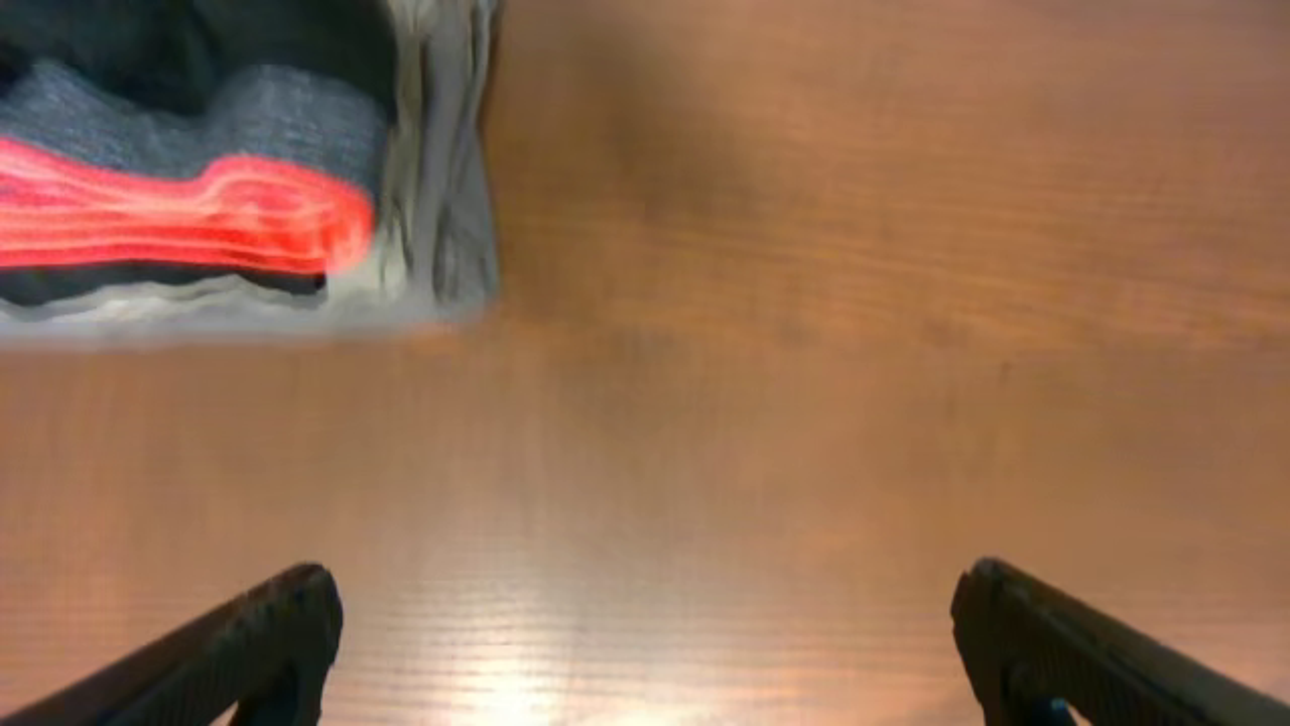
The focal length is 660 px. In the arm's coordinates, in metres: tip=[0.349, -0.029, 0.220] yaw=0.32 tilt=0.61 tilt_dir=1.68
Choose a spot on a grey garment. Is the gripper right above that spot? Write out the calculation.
Grey garment: at (424, 283)
Spot straight below the gripper: (581, 496)
Error right in the image: about -0.073 m
Error up in the image: about 0.095 m
Image right, in the arm's axes = (cos(yaw), sin(yaw)) = (cos(0.32), sin(0.32)) = (0.949, 0.315)
Image up, in the arm's axes = (-sin(yaw), cos(yaw)) = (-0.315, 0.949)
Move = error right * image right + error up * image up = -0.073 * (0.949, 0.315) + 0.095 * (-0.315, 0.949) = (-0.099, 0.067) m
New position = tip + move = (0.349, -0.029) + (-0.099, 0.067) = (0.250, 0.038) m
Distance to move = sqrt((-0.099)^2 + 0.067^2) = 0.120 m
Lined up (within 0.02 m)? 0.120 >= 0.02, so no
